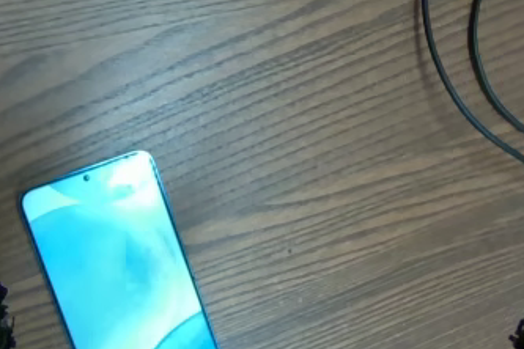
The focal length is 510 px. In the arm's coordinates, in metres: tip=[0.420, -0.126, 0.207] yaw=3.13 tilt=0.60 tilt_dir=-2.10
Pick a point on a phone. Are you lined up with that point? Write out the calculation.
Phone: pixel (99, 220)
Where the gripper would land, going straight down: (135, 214)
Gap right in the picture ≈ -0.019 m
Gap up in the picture ≈ -0.003 m
Picture right, in the arm's axes = (cos(yaw), sin(yaw)) = (cos(3.13), sin(3.13)) = (-1.000, 0.012)
Picture up, in the arm's axes = (-sin(yaw), cos(yaw)) = (-0.012, -1.000)
Move = gap right × picture right + gap up × picture up = -0.019 × (-1.000, 0.012) + (-0.003) × (-0.012, -1.000) = (0.019, 0.003) m
Target = tip + move = (0.420, -0.126) + (0.019, 0.003) = (0.439, -0.123) m
Length of the move = √(0.019² + 0.003²) = 0.019 m
Lined up (within 0.02 m)? 0.019 < 0.02, so yes
